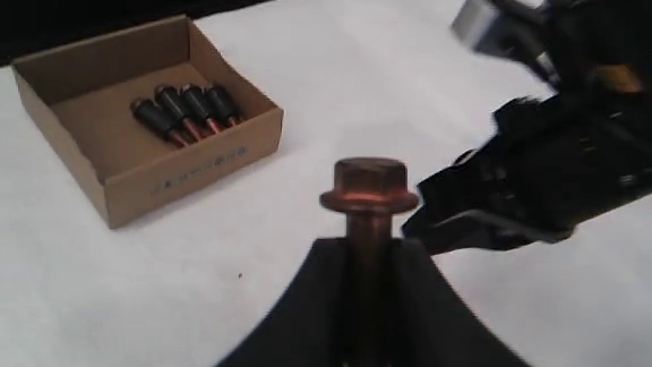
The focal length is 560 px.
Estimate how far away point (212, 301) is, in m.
0.398
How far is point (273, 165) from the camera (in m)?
0.503
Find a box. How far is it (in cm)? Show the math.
Pixel: (79, 87)
Edge pixels: (117, 32), (191, 191)
Apparent size = √((191 - 117)² + (191 - 32)²) = 175 px
Physical size ≈ 15.3 cm
Distance from the camera = focal length · physical size / apparent size = 560 · 15.3 / 175 = 49.0 cm
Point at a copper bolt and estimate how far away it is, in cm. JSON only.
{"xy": [370, 191], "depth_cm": 10.6}
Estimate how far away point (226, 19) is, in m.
0.610
